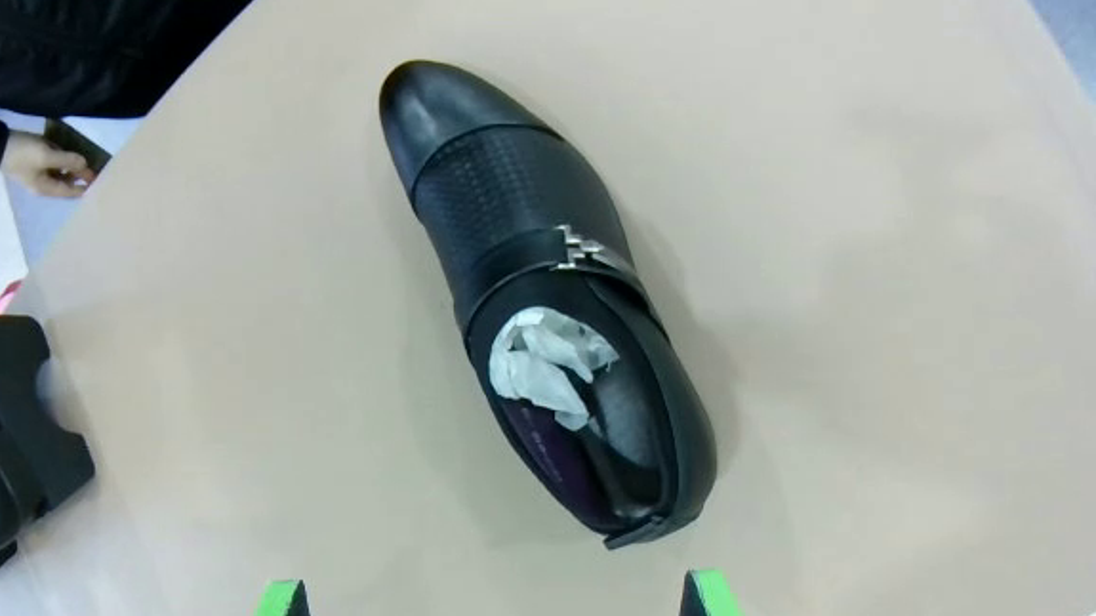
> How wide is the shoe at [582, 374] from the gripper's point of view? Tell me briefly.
Edge to edge, the shoe at [582, 374] spans 3.2 inches.
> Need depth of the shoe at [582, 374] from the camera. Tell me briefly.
The shoe at [582, 374] lies at roughly 11.7 inches from the camera.
